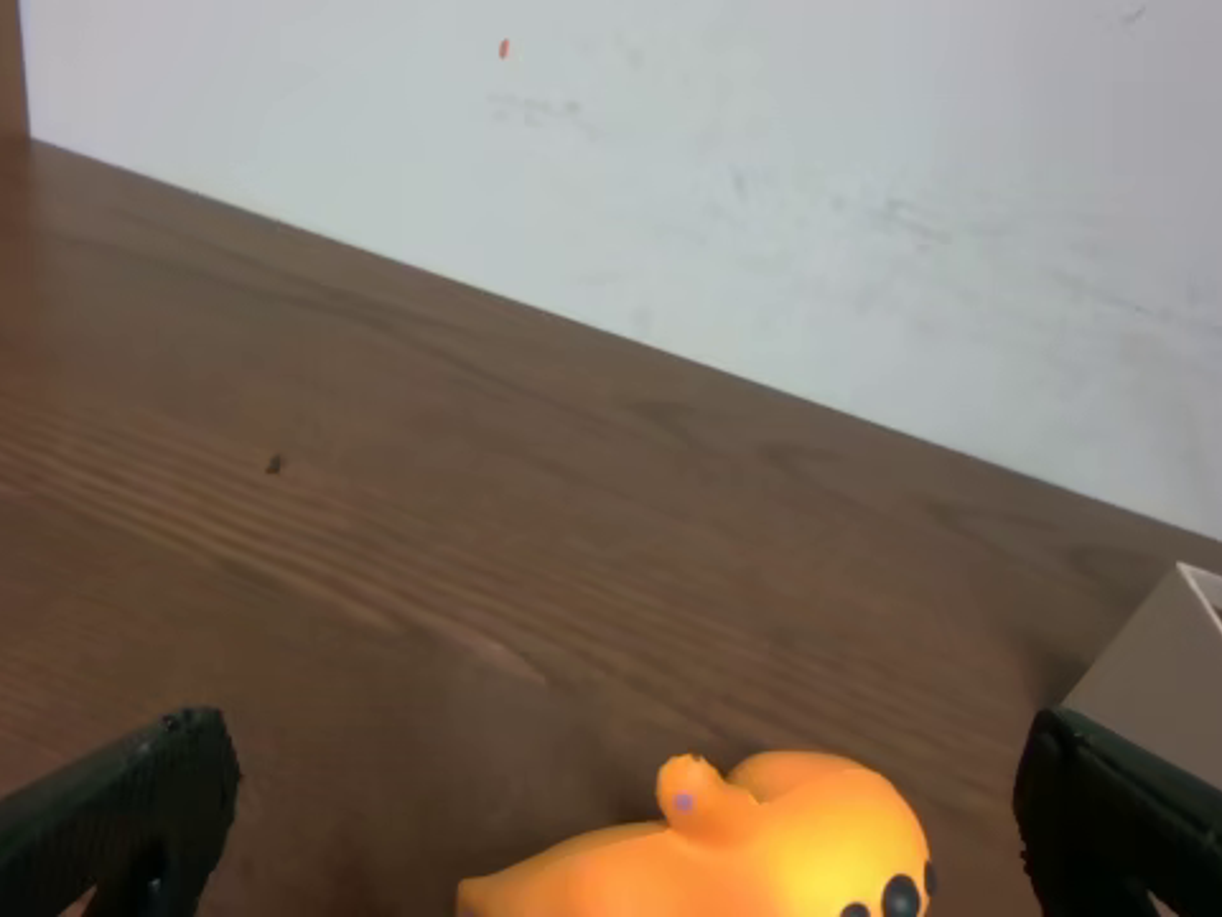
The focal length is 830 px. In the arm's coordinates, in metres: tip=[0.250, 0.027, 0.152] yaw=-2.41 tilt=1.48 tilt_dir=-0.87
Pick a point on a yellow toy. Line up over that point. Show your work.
Yellow toy: pixel (790, 841)
Where the gripper would land: below the picture
Gap right in the picture ≈ 0.078 m
Gap up in the picture ≈ 0.066 m
Picture right, in the arm's axes = (cos(yaw), sin(yaw)) = (cos(-2.41), sin(-2.41)) = (-0.744, -0.668)
Picture up, in the arm's axes = (-sin(yaw), cos(yaw)) = (0.668, -0.744)
Move = gap right × picture right + gap up × picture up = 0.078 × (-0.744, -0.668) + 0.066 × (0.668, -0.744) = (-0.014, -0.101) m
Goal = tip + move = (0.250, 0.027) + (-0.014, -0.101) = (0.236, -0.074) m
Length of the move = √((-0.014)² + (-0.101)²) = 0.102 m
Lined up before the move (within 0.02 m)? 0.102 ≥ 0.02, so no
